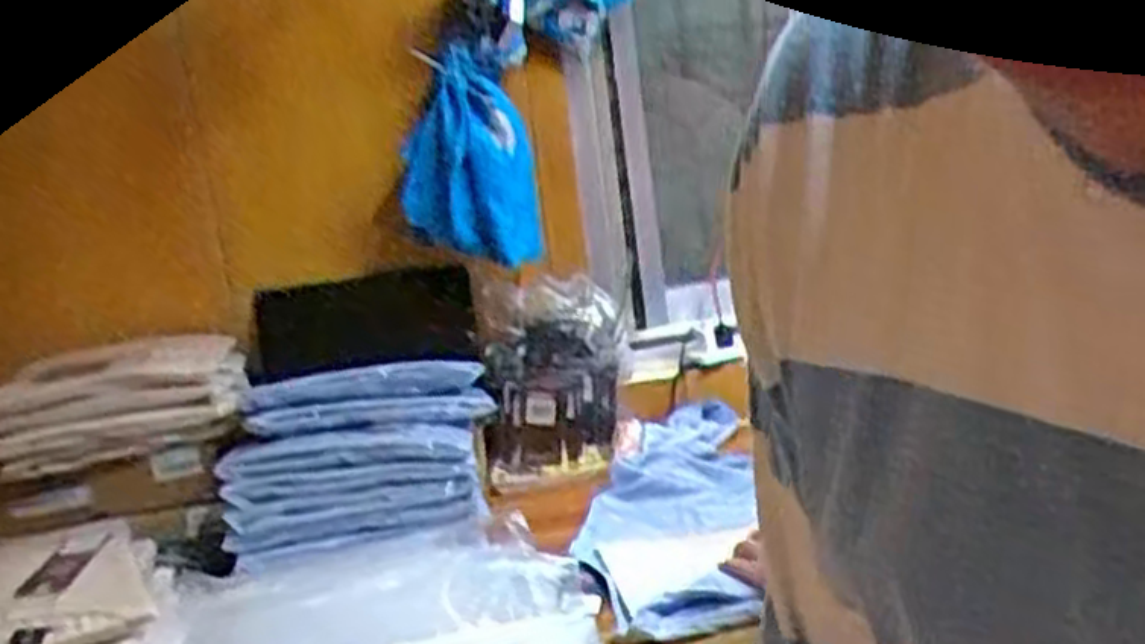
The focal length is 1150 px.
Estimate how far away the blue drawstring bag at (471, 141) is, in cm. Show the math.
Opposite edges: (451, 42), (480, 259)
True size: about 26.5 cm
Size in pixels = sqrt((480 - 451)^2 + (259 - 42)^2) = 219 px
Depth = focal length * true size / size in pixels = 1150 * 26.5 / 219 = 139.2 cm
